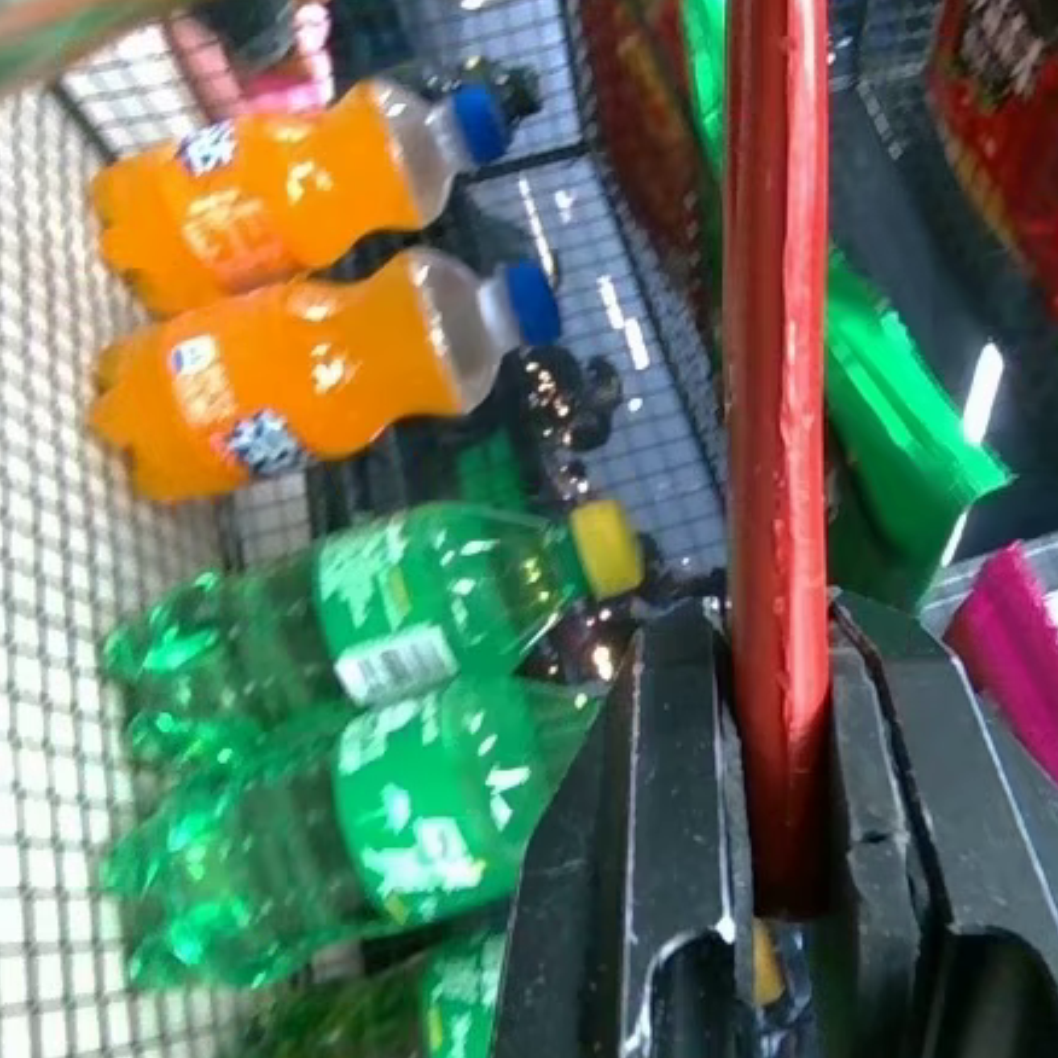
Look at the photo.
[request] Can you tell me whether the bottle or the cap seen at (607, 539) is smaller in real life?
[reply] cap
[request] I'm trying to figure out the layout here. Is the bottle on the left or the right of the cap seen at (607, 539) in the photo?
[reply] left
